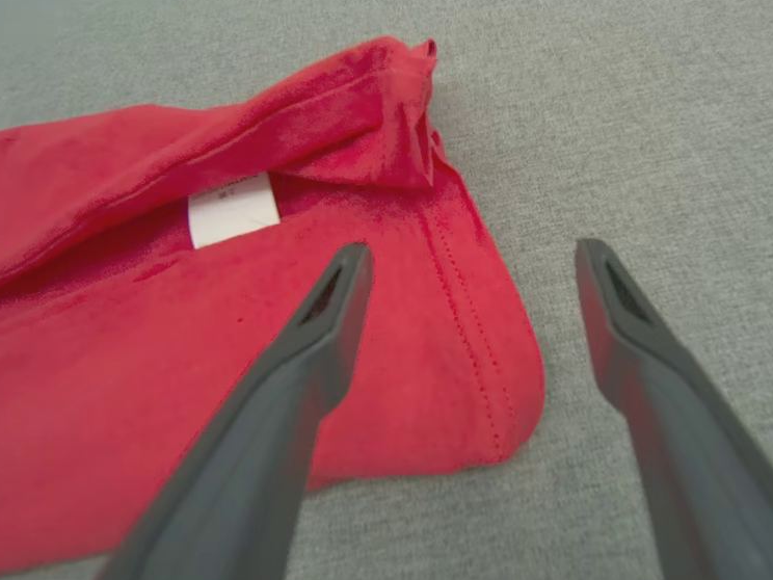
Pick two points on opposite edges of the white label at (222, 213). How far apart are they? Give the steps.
Actual span ≈ 2.9 cm
Edge pixels: (188, 224), (274, 197)
Apparent span = √((274 - 188)² + (224 - 197)²) = 90 px
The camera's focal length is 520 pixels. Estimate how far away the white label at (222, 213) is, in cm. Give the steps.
Distance from the camera = focal length · actual span / apparent span = 520 · 2.9 / 90 = 16.8 cm
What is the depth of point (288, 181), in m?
0.170
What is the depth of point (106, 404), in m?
0.139
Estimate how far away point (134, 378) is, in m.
0.142
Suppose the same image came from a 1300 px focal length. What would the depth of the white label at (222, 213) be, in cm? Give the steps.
Distance from the camera = focal length · actual span / apparent span = 1300 · 2.9 / 90 = 41.9 cm
